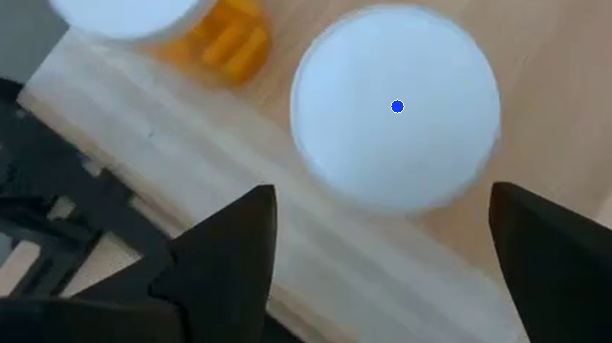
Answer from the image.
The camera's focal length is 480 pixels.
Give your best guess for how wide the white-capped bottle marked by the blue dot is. 4.4 centimeters.
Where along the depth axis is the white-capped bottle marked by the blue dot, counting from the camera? 10.1 centimeters.
